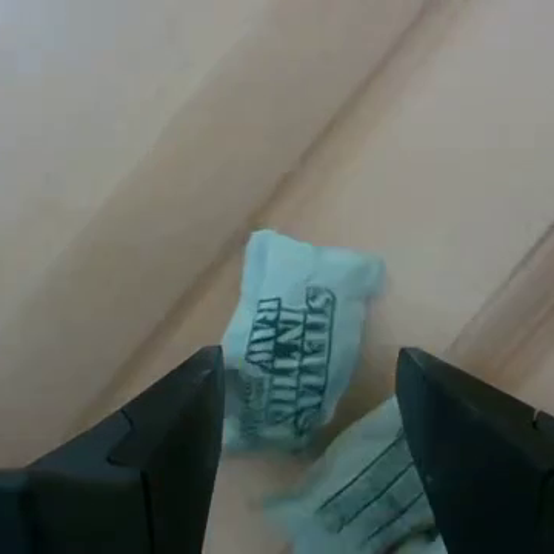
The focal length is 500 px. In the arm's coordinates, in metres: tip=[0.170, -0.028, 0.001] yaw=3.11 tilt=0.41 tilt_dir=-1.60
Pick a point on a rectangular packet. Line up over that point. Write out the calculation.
Rectangular packet: at (291, 337)
Where the gripper would land: (313, 368)
Offset right in the image ≈ -0.004 m
Offset up in the image ≈ 0.007 m
Image right, in the arm's axes = (cos(yaw), sin(yaw)) = (cos(3.11), sin(3.11)) = (-1.000, 0.032)
Image up, in the arm's axes = (-sin(yaw), cos(yaw)) = (-0.032, -1.000)
Move = offset right × image right + offset up × image up = -0.004 × (-1.000, 0.032) + 0.007 × (-0.032, -1.000) = (0.004, -0.007) m
New position = tip + move = (0.170, -0.028) + (0.004, -0.007) = (0.174, -0.035) m
Distance to move = √(0.004² + (-0.007)²) = 0.008 m
Lined up before moving (within 0.02 m)? 0.008 < 0.02, so yes
